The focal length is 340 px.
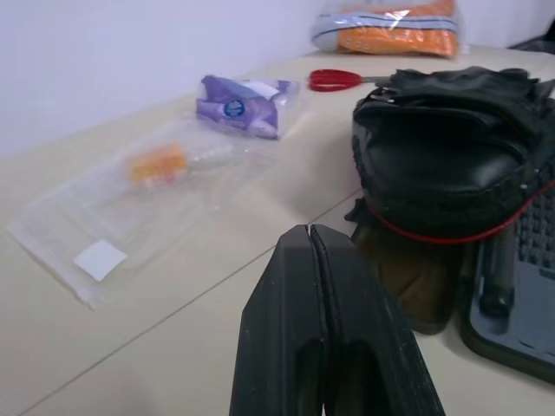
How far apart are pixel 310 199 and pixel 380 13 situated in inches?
21.36

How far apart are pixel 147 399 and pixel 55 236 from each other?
0.191 metres

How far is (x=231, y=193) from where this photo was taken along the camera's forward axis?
33.5 centimetres

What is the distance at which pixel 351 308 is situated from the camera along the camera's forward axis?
0.061 meters

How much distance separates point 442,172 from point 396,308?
0.185 metres

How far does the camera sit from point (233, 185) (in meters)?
0.345

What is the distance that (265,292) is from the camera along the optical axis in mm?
68

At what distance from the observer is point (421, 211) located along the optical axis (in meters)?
0.230

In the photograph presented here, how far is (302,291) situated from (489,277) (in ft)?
0.652

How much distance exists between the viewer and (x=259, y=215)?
0.308m

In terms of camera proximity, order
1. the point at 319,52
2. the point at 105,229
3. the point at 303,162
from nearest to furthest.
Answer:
the point at 105,229
the point at 303,162
the point at 319,52

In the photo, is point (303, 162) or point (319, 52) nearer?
point (303, 162)

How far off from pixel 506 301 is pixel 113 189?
13.36 inches

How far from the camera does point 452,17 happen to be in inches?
25.42

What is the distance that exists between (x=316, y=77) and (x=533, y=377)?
1.682ft

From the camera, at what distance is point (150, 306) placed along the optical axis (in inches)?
9.31

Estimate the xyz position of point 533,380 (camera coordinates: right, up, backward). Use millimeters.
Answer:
(137, -89, -180)

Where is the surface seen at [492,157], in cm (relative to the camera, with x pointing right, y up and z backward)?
(14.0, 3.6, -21.8)

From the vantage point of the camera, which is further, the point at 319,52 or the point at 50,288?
the point at 319,52

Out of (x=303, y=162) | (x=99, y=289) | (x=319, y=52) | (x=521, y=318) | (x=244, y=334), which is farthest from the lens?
(x=319, y=52)

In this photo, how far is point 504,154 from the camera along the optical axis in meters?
0.218

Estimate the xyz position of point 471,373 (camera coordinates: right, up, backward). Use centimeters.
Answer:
(10.6, -8.8, -18.5)

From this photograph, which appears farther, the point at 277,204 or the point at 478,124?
the point at 277,204
